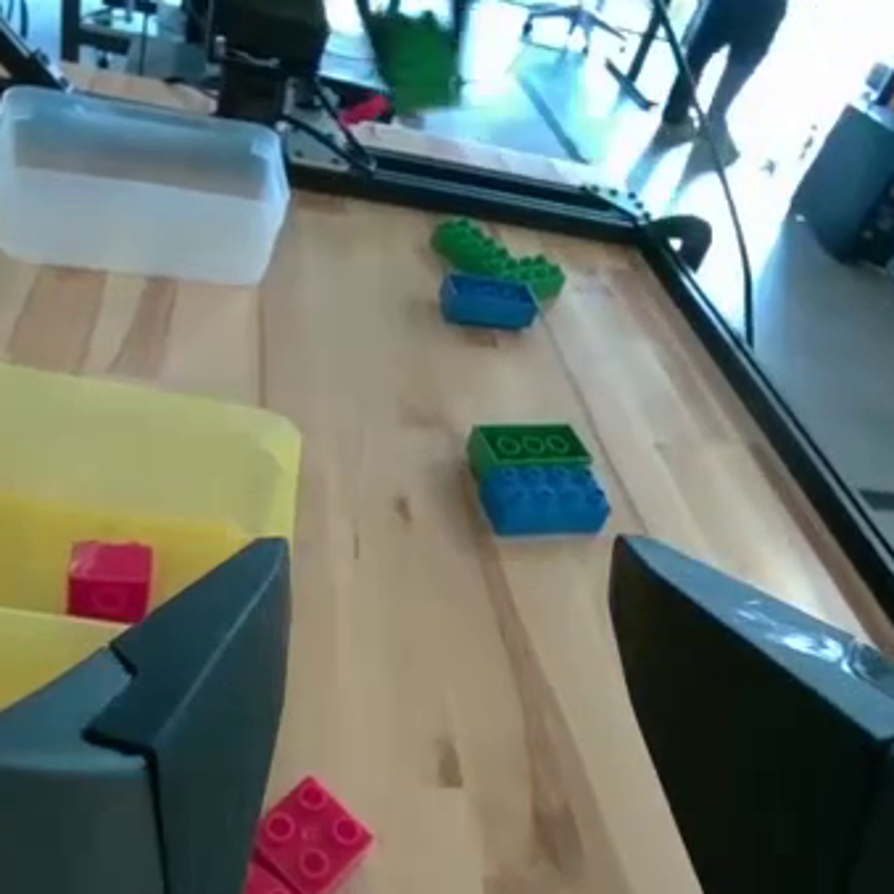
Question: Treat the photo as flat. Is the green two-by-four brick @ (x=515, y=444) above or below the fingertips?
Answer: above

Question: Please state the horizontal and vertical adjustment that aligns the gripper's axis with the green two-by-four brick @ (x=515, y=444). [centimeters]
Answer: 6 centimeters to the right, 12 centimeters down

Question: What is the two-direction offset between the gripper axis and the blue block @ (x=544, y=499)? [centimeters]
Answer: 7 centimeters to the right, 13 centimeters down

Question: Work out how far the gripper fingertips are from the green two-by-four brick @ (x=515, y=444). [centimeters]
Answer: approx 38 centimeters

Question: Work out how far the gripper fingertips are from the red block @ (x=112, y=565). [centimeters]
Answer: approx 26 centimeters

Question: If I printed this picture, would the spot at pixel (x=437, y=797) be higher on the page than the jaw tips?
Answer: no

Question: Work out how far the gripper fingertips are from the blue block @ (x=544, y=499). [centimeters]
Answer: approx 35 centimeters

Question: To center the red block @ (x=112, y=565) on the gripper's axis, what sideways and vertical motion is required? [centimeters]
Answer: 12 centimeters to the left, 11 centimeters down

